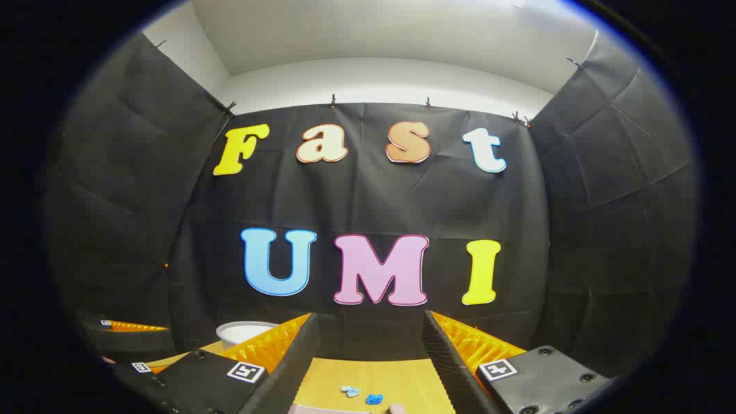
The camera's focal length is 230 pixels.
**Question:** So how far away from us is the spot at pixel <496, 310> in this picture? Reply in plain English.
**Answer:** I'd say 0.678 m.

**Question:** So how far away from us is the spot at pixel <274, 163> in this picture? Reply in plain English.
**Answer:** I'd say 0.858 m.

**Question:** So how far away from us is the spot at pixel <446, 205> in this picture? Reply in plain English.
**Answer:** I'd say 0.809 m.

